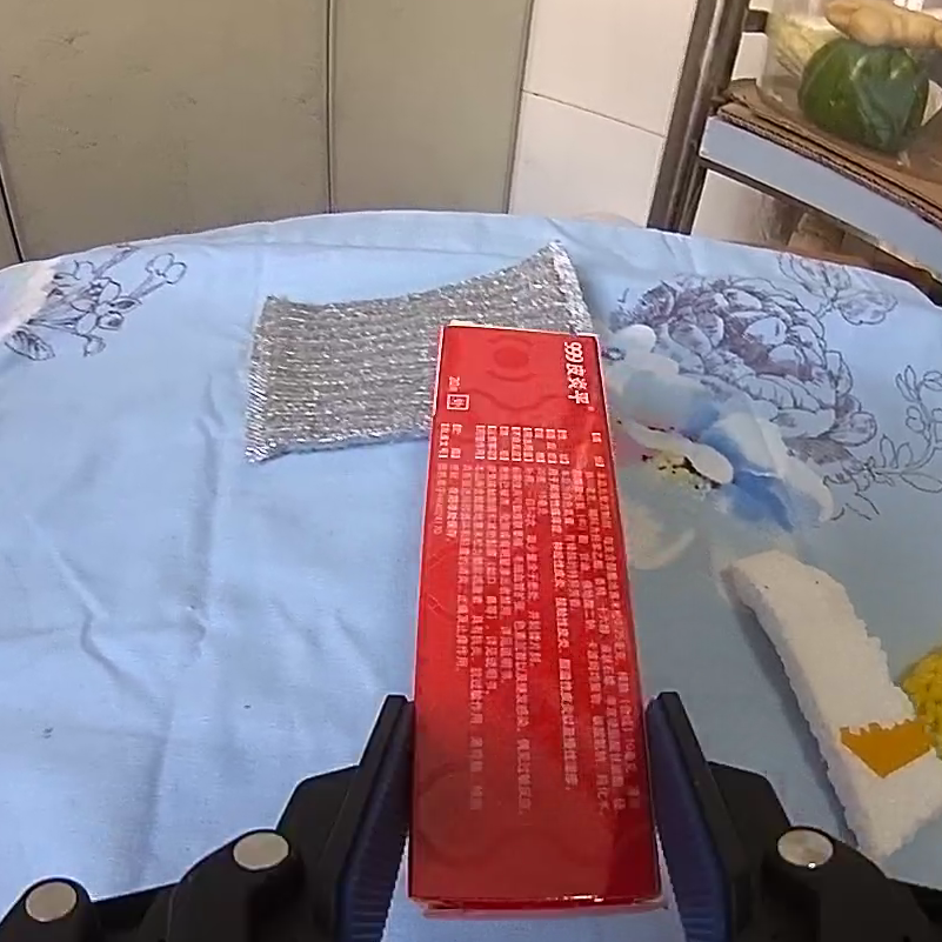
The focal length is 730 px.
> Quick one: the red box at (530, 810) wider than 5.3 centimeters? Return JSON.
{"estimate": false}
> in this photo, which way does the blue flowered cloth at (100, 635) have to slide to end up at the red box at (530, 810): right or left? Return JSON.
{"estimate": "right"}
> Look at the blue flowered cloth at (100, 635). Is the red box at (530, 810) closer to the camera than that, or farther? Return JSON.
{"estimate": "closer"}
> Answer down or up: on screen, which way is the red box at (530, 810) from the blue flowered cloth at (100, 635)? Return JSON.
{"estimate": "down"}
